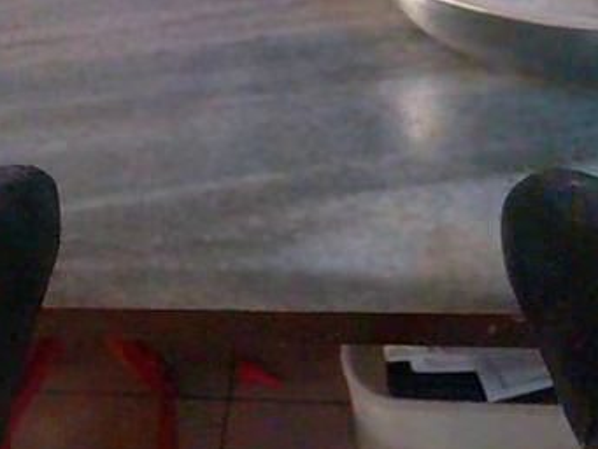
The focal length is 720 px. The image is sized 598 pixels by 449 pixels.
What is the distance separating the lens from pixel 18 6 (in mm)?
217

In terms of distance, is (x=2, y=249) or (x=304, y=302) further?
(x=304, y=302)

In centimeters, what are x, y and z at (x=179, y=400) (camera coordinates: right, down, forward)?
(-14.4, 21.0, 86.4)

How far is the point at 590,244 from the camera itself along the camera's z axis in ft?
0.266

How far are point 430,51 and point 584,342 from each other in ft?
0.383

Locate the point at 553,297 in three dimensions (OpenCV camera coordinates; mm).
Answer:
(30, 9, 89)

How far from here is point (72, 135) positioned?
0.174 meters

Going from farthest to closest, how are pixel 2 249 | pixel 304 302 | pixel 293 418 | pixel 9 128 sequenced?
pixel 293 418 > pixel 9 128 > pixel 304 302 > pixel 2 249

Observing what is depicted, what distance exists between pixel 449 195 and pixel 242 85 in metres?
0.061

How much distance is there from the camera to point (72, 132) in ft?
0.574

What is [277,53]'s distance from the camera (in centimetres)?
18.8

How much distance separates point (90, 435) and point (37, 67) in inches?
27.72

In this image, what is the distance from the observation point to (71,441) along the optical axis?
0.813 m

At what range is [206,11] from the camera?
0.668ft

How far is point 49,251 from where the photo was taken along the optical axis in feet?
0.321

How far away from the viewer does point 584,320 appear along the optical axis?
0.268ft

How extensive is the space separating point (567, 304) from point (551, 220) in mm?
11

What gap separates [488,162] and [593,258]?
0.263 feet

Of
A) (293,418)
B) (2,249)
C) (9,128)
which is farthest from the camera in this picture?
(293,418)

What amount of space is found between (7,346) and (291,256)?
0.076m

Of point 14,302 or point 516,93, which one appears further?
point 516,93

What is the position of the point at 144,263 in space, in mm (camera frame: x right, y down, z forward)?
(-33, 8, 150)
